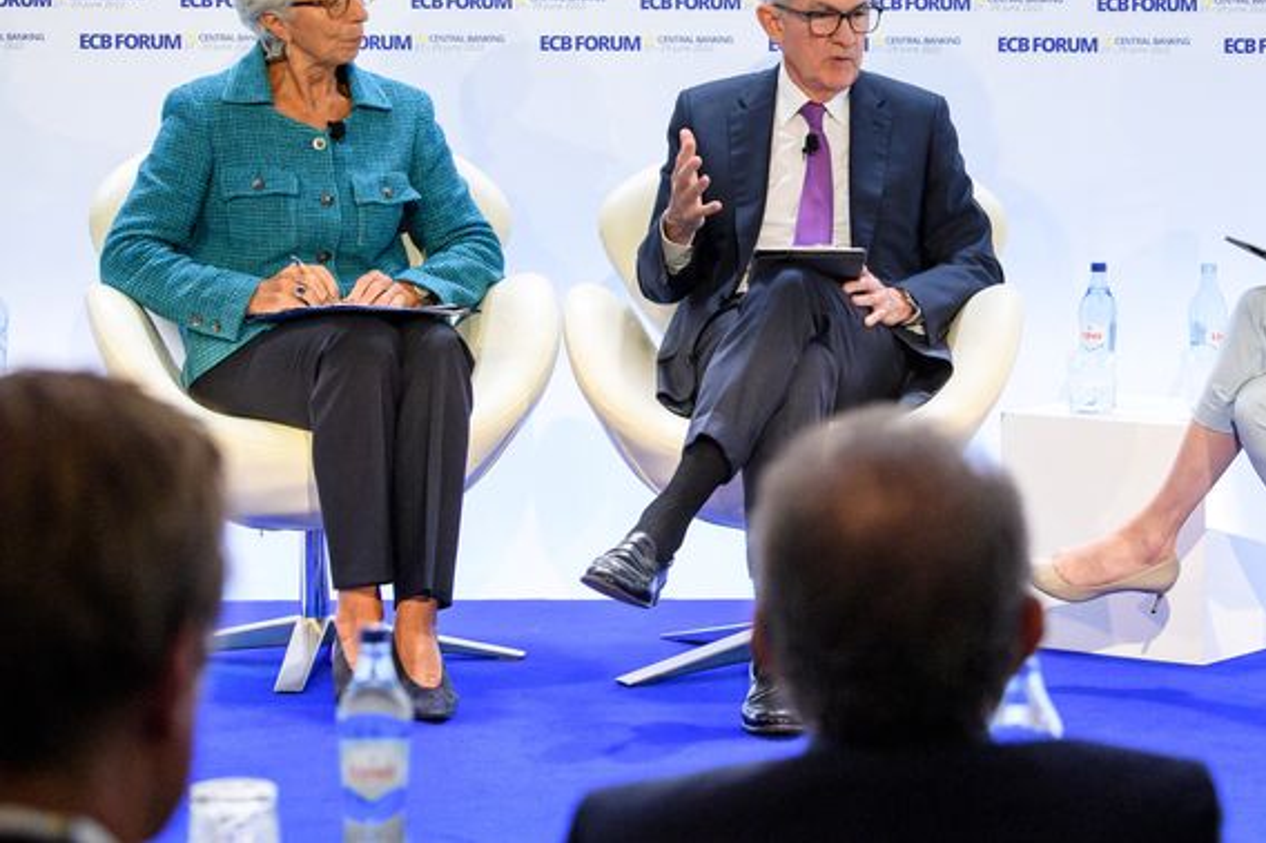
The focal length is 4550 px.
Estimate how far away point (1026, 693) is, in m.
5.58
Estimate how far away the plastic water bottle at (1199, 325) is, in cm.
1079.7
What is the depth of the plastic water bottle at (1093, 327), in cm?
1014.8
